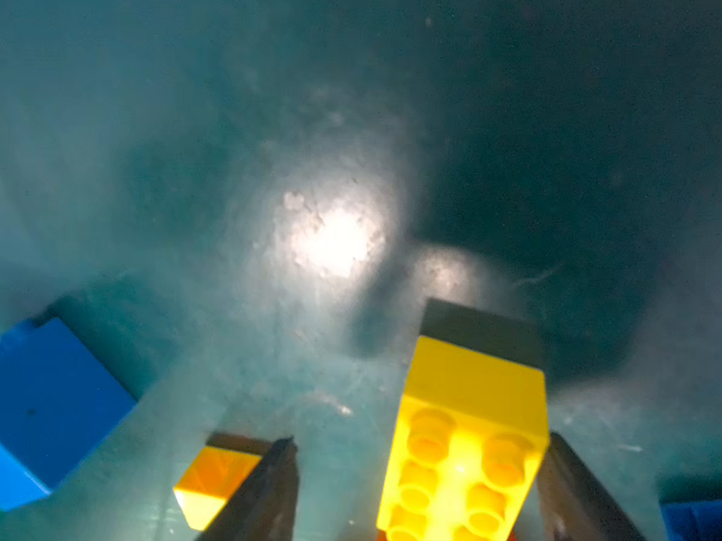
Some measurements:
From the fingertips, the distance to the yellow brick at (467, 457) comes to 1.8 cm.
